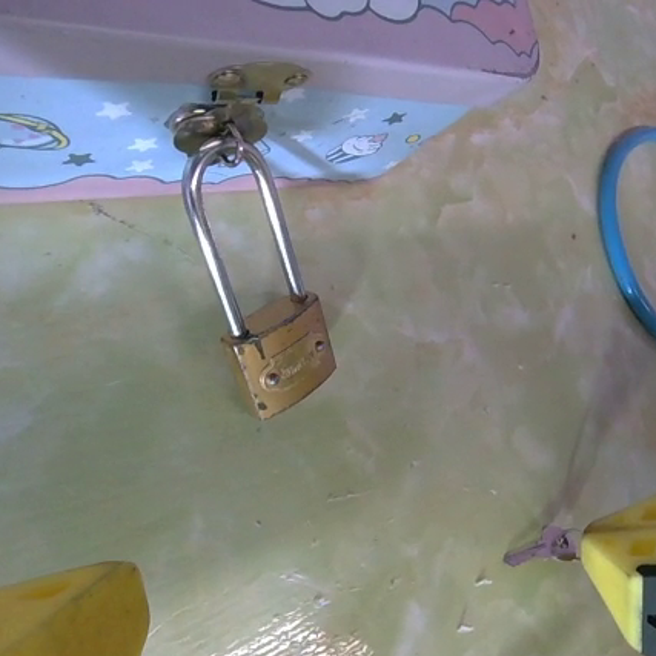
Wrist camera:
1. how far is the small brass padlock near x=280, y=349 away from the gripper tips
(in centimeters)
8.5
